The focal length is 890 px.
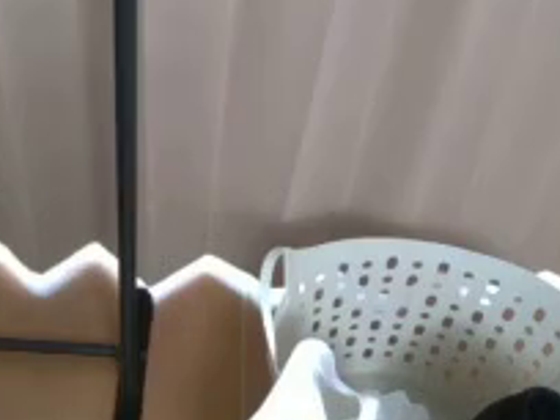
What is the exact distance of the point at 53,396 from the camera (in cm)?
135.1

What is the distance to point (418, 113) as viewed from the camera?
125.6 cm

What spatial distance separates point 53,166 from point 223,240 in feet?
1.030

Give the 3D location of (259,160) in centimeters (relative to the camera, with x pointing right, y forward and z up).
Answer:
(-3.1, 133.7, 7.5)

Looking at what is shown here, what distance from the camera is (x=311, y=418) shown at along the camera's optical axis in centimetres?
98.5

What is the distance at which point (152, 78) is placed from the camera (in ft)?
3.848

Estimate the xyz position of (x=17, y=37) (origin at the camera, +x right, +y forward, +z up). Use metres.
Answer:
(-0.337, 1.130, 0.223)

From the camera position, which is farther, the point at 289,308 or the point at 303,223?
the point at 303,223

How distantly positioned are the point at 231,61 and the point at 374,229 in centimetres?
39.2

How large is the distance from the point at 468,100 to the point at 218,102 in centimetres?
34.8

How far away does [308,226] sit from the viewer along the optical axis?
4.715 ft

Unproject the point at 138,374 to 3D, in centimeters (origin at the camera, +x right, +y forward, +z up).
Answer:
(-20.4, 129.1, -23.6)

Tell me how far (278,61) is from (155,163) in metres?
0.245

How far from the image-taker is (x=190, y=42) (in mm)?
1160

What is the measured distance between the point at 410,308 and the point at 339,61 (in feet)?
1.234

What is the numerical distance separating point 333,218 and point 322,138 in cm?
17.8

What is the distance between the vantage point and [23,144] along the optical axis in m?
1.263

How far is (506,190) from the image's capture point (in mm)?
1383

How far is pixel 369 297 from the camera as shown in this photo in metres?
1.275
